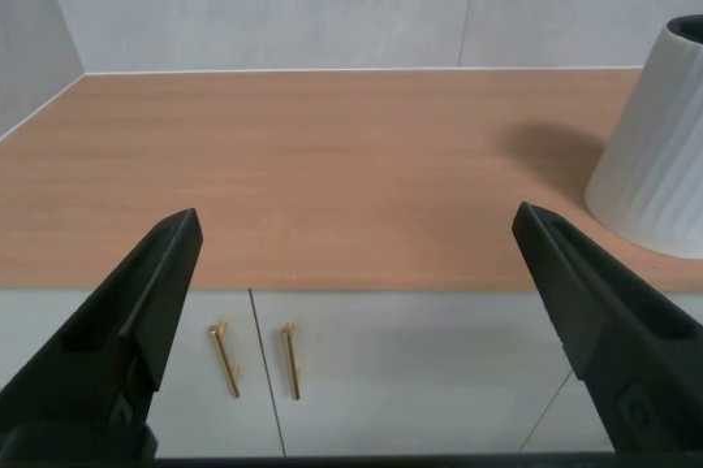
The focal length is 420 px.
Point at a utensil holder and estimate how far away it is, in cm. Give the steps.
Pixel: (681, 137)
Edges: (665, 25), (665, 254)
Size in pixels = 254 - 25 = 229 px
True size: about 22.8 cm
Distance from the camera = focal length * true size / size in pixels = 420 * 22.8 / 229 = 41.8 cm
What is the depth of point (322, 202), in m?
0.519
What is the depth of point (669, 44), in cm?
37.7
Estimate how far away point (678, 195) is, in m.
0.408
